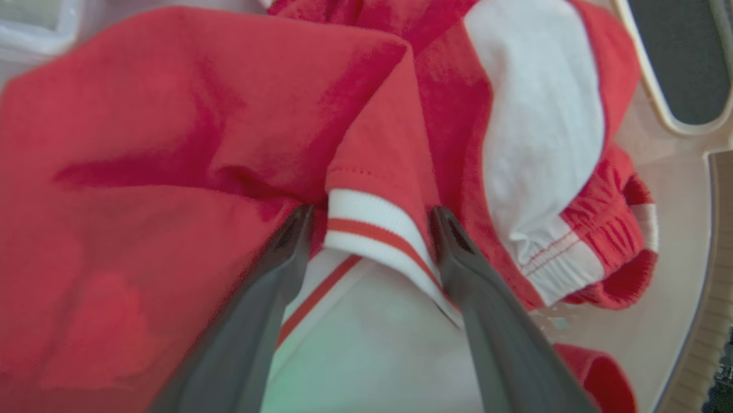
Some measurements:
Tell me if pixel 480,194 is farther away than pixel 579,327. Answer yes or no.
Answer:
no
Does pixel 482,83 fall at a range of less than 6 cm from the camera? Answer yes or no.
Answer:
no
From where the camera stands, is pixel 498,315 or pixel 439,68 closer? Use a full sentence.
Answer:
Between pixel 498,315 and pixel 439,68, the one more in the foreground is pixel 498,315.
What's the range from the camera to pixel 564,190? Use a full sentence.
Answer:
The depth of pixel 564,190 is 9.2 cm.
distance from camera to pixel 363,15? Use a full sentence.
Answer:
Pixel 363,15 has a depth from the camera of 10.2 cm.
